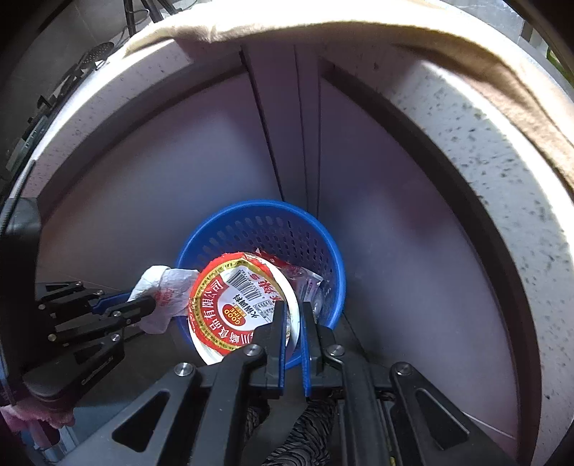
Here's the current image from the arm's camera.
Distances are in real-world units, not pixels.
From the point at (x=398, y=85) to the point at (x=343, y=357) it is 117 millimeters.
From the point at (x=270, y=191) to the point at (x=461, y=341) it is 346 millimeters.
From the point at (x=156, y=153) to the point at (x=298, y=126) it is 182 millimeters.
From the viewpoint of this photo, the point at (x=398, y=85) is 70 millimeters away.
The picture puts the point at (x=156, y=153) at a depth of 194 millimeters.
